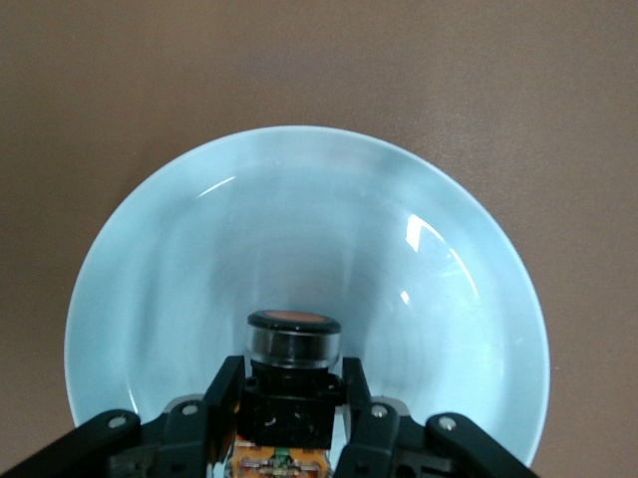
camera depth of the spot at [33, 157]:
16.5 centimeters
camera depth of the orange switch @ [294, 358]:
13.4 centimeters
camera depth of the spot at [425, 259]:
14.9 centimeters
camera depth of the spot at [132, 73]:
15.8 centimeters
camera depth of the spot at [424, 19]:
14.7 centimeters
